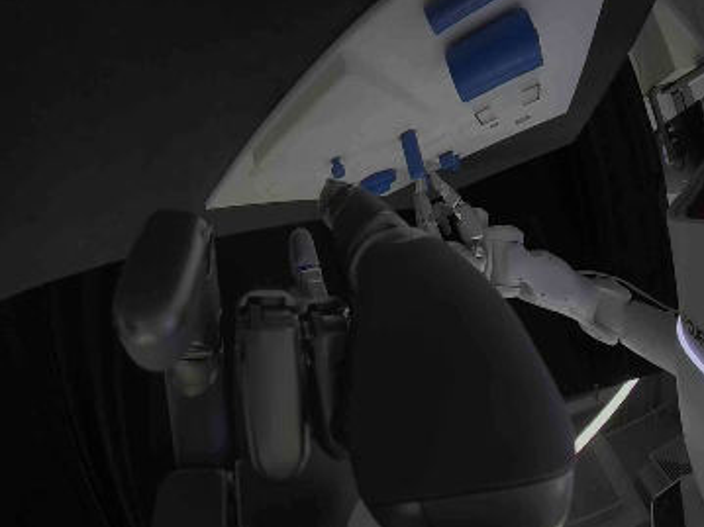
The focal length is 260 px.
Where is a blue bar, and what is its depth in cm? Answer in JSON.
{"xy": [502, 49], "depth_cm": 12.4}
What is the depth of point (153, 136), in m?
0.125
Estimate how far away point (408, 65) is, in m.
0.159
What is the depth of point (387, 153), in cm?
30.0
